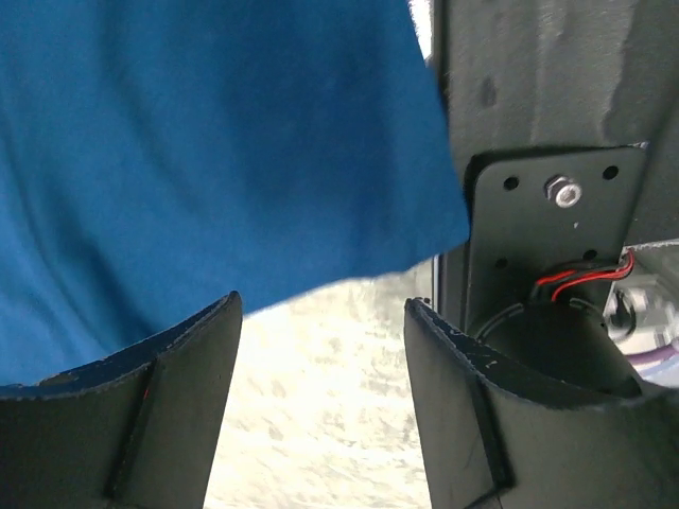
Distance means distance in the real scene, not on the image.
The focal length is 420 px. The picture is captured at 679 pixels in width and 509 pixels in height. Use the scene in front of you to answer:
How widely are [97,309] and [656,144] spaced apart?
0.261 meters

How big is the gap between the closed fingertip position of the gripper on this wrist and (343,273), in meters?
0.055

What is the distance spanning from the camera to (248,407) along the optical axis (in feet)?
0.858

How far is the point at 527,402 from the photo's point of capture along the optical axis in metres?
0.060

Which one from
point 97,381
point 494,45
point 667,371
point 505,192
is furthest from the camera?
point 667,371

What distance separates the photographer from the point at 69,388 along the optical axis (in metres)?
0.065

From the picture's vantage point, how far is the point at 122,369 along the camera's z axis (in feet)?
0.263

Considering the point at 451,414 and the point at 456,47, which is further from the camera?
the point at 456,47

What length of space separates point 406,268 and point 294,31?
109 mm

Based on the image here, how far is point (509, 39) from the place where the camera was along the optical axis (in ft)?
0.484

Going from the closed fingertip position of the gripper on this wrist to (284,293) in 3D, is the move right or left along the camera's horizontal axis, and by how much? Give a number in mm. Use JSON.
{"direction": "left", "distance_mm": 21}

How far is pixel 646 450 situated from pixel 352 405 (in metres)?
0.237

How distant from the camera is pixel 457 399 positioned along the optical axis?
8.4 centimetres

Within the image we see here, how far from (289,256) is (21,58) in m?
0.126

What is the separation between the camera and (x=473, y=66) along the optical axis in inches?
6.01

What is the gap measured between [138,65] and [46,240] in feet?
0.307

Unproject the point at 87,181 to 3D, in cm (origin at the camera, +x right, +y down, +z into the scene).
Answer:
(-10.7, -3.2, 17.5)

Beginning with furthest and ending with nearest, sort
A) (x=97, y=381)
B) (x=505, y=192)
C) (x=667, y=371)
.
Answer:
(x=667, y=371)
(x=505, y=192)
(x=97, y=381)

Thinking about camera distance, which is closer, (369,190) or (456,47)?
(456,47)

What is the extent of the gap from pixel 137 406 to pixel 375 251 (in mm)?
135

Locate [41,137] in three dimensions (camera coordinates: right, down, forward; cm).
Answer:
(-11.8, -4.8, 16.3)

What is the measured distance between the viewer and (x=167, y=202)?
0.600ft

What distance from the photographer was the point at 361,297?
21.4 centimetres

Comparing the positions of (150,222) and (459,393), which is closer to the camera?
(459,393)

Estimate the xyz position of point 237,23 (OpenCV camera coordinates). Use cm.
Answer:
(-3.6, -8.3, 14.7)

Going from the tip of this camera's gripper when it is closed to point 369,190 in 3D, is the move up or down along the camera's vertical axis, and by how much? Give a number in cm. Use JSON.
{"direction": "up", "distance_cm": 4.7}

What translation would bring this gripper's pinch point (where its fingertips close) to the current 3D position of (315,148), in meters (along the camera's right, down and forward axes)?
(-0.003, -0.062, 0.022)
